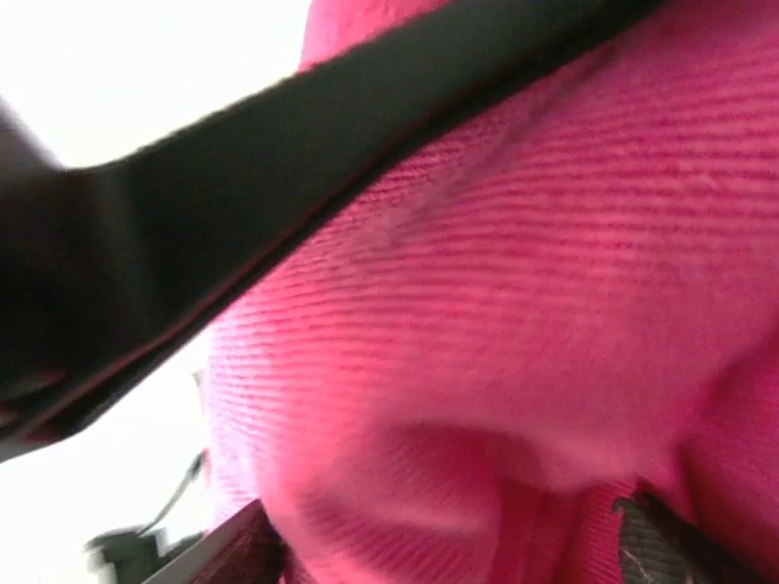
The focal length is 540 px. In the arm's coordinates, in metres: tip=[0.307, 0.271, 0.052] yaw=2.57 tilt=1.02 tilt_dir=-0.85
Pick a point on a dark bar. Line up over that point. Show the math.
Dark bar: pixel (274, 178)
Spot straight below the gripper: (452, 525)
Offset right in the picture ≈ 0.019 m, after correcting for the viewing angle (in raw pixels, the point is left of the landing spot)
Offset up in the picture ≈ 0.057 m
Picture right, in the arm's axes = (cos(yaw), sin(yaw)) = (cos(2.57), sin(2.57)) = (-0.841, 0.541)
Picture up, in the arm's axes = (-sin(yaw), cos(yaw)) = (-0.541, -0.841)
Move = offset right × picture right + offset up × picture up = 0.019 × (-0.841, 0.541) + 0.057 × (-0.541, -0.841) = (-0.047, -0.038) m
New position = tip + move = (0.307, 0.271) + (-0.047, -0.038) = (0.260, 0.233) m
Length of the move = √((-0.047)² + (-0.038)²) = 0.060 m
Lined up already (within 0.02 m)? 0.060 ≥ 0.02, so no
